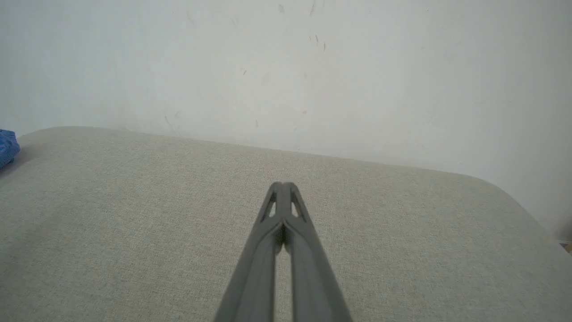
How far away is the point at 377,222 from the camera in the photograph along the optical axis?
0.30 metres

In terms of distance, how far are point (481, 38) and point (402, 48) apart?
0.15m

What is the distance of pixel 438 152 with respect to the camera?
56.2 centimetres

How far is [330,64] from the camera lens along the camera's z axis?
0.48m

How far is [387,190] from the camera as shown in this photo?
36.3 centimetres

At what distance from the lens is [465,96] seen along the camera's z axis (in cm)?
47.8

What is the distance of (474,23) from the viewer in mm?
402

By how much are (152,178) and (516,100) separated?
0.75m

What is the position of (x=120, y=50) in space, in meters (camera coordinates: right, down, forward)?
(-0.401, -0.269, 0.528)

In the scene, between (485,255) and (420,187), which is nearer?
(485,255)

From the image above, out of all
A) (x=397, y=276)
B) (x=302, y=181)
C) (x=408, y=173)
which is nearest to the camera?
(x=397, y=276)

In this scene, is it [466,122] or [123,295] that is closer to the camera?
[123,295]

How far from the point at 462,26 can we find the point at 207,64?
0.54 m

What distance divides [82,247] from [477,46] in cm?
71.2

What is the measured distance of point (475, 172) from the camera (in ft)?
1.90

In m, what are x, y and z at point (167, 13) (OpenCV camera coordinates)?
(-0.253, -0.318, 0.468)

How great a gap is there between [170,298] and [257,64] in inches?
18.23

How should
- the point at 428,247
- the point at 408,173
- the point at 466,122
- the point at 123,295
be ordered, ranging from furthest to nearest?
the point at 466,122, the point at 408,173, the point at 428,247, the point at 123,295

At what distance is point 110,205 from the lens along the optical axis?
0.28 m

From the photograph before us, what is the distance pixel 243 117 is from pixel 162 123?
0.25m

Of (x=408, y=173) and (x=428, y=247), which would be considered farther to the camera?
(x=408, y=173)

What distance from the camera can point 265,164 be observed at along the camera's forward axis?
0.40 meters

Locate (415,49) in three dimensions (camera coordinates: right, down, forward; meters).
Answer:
(0.268, -0.225, 0.442)
